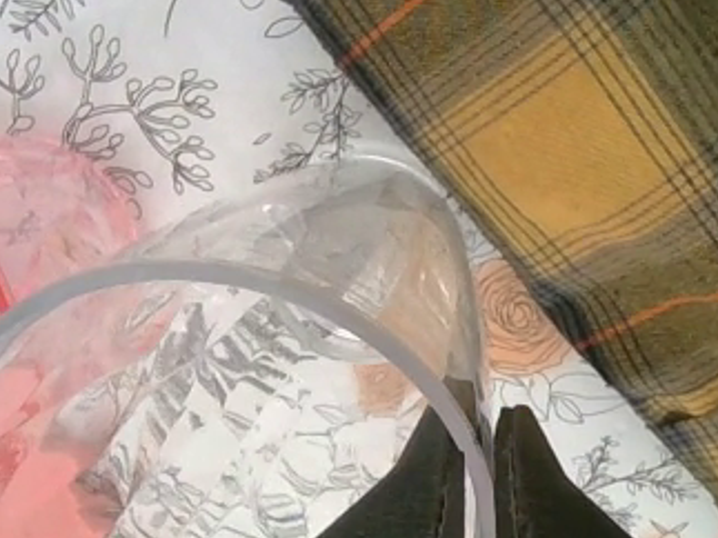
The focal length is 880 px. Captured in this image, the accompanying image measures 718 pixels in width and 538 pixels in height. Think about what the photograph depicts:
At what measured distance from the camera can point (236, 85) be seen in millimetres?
257

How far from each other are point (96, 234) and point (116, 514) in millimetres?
102

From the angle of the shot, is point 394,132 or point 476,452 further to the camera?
point 394,132

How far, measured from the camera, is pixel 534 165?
0.21 m

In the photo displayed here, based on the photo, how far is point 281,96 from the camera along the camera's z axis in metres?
0.26

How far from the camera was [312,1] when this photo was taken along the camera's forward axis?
0.22 m

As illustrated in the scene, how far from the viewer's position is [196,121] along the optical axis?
0.26 m

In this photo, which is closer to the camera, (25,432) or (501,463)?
(501,463)

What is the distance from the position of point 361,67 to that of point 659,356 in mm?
108

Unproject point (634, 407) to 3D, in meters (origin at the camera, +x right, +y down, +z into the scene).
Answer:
(0.078, 0.039, 0.239)

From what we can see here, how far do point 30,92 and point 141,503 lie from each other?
14.3 cm

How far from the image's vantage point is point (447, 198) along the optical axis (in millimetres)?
256

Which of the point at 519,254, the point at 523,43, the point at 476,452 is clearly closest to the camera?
the point at 476,452

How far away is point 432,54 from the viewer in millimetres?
212

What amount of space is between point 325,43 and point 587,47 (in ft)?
0.22

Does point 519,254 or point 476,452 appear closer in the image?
point 476,452

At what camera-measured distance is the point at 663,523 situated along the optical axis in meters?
0.27

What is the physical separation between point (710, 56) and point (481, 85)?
0.06 m

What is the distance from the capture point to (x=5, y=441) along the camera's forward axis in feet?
0.49

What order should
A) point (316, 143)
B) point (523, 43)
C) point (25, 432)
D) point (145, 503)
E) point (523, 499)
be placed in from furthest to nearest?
1. point (316, 143)
2. point (523, 43)
3. point (145, 503)
4. point (25, 432)
5. point (523, 499)

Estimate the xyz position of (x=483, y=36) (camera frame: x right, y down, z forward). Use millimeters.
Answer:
(29, -54, 204)

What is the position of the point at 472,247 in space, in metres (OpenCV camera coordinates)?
(0.034, -0.006, 0.256)

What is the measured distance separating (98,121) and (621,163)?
15.0cm
